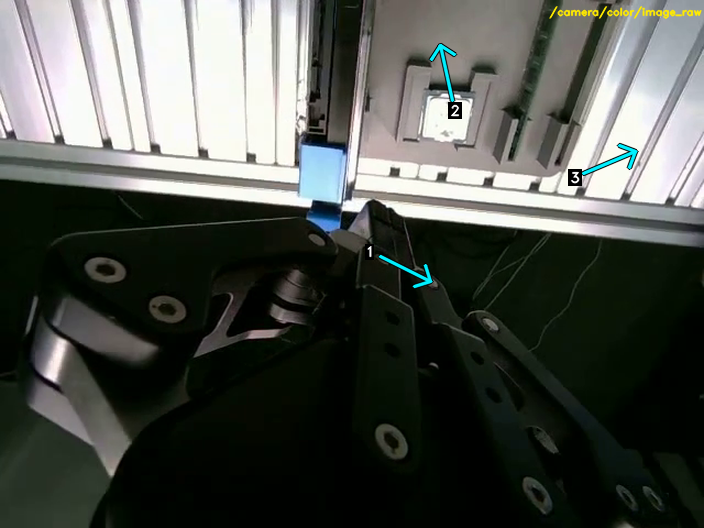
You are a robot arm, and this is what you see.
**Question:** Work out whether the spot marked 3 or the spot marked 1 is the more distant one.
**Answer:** The spot marked 3 is further away.

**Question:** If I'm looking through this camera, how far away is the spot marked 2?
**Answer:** 30.2 cm.

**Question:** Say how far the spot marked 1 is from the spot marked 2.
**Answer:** Straight line: 23.5 cm.

